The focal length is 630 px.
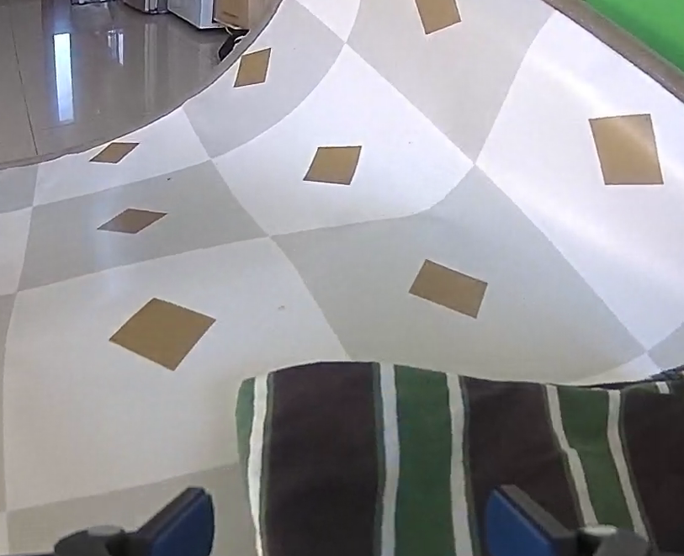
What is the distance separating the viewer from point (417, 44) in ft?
1.555

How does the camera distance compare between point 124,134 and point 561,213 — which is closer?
point 561,213

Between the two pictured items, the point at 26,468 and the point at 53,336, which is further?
the point at 53,336

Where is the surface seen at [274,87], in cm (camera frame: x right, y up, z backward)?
(-6.7, 19.1, -60.6)

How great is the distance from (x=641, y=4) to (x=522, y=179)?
15.2cm

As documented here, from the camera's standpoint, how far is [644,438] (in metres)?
0.243

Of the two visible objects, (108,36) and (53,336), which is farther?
(108,36)

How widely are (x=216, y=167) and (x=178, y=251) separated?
0.167 m

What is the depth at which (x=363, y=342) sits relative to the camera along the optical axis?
1.077 feet

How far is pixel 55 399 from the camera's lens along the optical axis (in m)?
0.271

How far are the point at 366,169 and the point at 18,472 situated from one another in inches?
14.23

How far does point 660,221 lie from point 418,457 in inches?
8.95

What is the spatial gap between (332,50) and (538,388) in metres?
0.412

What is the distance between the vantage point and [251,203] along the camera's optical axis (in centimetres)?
50.1

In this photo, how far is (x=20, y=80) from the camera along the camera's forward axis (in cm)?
185.1

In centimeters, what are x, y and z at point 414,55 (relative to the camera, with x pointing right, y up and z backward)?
(5.7, 18.0, -48.1)

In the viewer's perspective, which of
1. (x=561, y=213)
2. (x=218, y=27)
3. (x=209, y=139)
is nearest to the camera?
(x=561, y=213)

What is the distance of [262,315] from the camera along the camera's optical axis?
0.336 metres

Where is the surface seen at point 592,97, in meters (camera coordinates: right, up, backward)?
(0.156, 0.117, -0.362)

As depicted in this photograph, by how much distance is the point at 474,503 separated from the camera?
212 mm

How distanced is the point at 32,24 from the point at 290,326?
298.4 centimetres

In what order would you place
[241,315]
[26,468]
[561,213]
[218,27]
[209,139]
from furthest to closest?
1. [218,27]
2. [209,139]
3. [561,213]
4. [241,315]
5. [26,468]

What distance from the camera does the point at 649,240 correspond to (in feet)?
1.146
